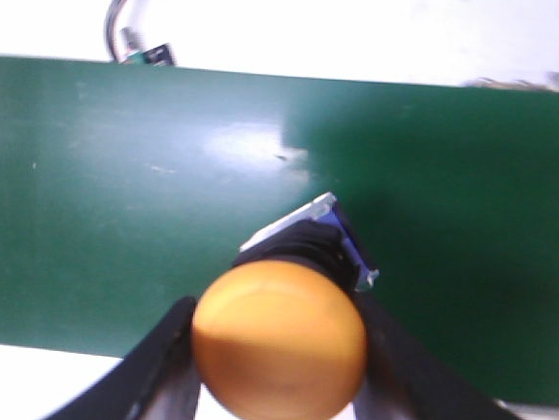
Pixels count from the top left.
Measured from the camera, pixel x=180, y=69 is 9 inches away.
From the lens, pixel x=295, y=178 is about 9 inches away.
From the lens, pixel x=417, y=167 is about 9 inches away.
Between pixel x=262, y=123 and pixel x=160, y=113, the distance is 2 inches.
Of pixel x=339, y=232 and pixel x=262, y=123, the shallower in depth is pixel x=339, y=232.
Pixel x=160, y=113 appears at a camera distance of 9 inches.
Seen from the camera, pixel x=323, y=101 lies at a depth of 9 inches.
A straight line from pixel x=295, y=178 to pixel x=417, y=167 would be 2 inches long.
